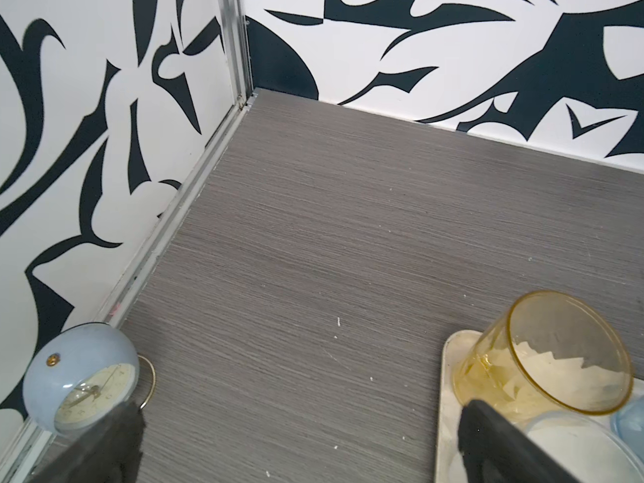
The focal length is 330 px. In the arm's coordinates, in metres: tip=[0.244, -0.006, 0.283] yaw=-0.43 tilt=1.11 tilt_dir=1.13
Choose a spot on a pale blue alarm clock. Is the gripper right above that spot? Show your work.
Pale blue alarm clock: at (80, 377)
Spot straight below the gripper: (286, 476)
Offset right in the image ~ -0.172 m
Offset up in the image ~ 0.060 m
Image right, in the arm's axes = (cos(yaw), sin(yaw)) = (cos(-0.43), sin(-0.43)) = (0.909, -0.417)
Image up, in the arm's axes = (-sin(yaw), cos(yaw)) = (0.417, 0.909)
Move = offset right * image right + offset up * image up = -0.172 * (0.909, -0.417) + 0.060 * (0.417, 0.909) = (-0.131, 0.126) m
Goal = tip + move = (0.244, -0.006) + (-0.131, 0.126) = (0.113, 0.120) m
Length of the move = sqrt((-0.131)**2 + 0.126**2) = 0.182 m
Lined up (within 0.02 m)? 0.182 >= 0.02, so no
